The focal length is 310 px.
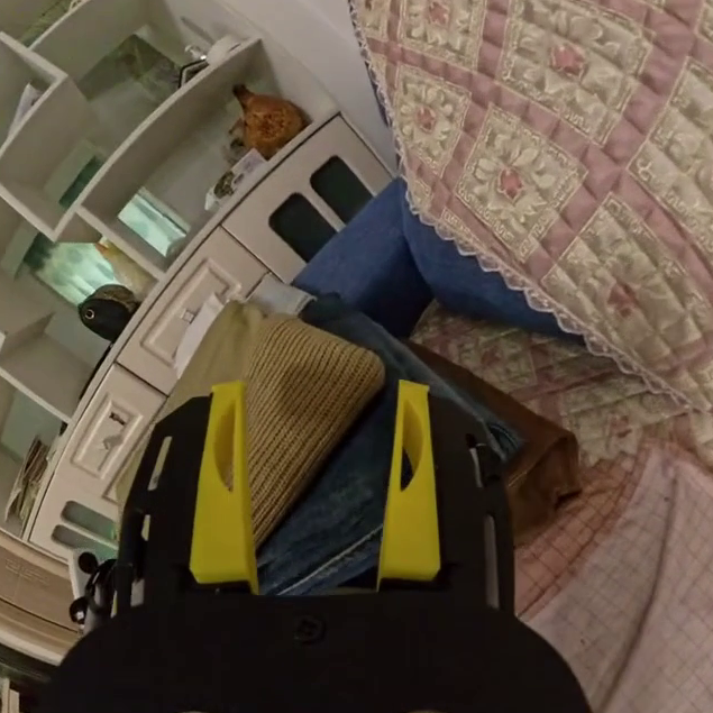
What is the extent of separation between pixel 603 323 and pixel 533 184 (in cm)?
16.4

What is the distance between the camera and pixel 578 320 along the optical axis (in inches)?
12.25

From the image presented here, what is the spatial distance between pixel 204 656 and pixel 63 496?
1.42 m

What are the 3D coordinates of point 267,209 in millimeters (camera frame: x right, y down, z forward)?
(-258, -445, 874)

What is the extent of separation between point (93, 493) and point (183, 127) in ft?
4.62

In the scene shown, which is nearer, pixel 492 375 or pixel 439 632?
pixel 439 632

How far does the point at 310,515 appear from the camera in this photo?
18.9 centimetres

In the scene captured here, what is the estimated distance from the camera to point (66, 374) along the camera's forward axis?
0.93 meters

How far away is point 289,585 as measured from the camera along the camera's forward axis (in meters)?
0.18

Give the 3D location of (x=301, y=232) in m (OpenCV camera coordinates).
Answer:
(-0.168, -0.392, 0.952)

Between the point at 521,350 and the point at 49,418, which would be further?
the point at 49,418

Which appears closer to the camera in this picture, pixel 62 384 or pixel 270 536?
pixel 270 536

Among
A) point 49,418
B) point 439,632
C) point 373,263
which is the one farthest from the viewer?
point 49,418

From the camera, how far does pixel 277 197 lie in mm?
876

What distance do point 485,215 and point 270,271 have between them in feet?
2.41

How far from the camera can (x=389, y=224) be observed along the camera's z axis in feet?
2.06

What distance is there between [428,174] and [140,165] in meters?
1.01

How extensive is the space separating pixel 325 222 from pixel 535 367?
0.80 m

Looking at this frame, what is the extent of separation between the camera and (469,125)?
0.32 meters

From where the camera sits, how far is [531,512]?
0.996 ft

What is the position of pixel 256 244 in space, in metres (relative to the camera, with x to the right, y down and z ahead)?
(-0.295, -0.343, 0.894)

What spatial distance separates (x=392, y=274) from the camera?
0.60 metres

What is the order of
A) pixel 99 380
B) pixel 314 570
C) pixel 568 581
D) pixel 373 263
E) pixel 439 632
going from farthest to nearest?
pixel 99 380
pixel 373 263
pixel 568 581
pixel 314 570
pixel 439 632
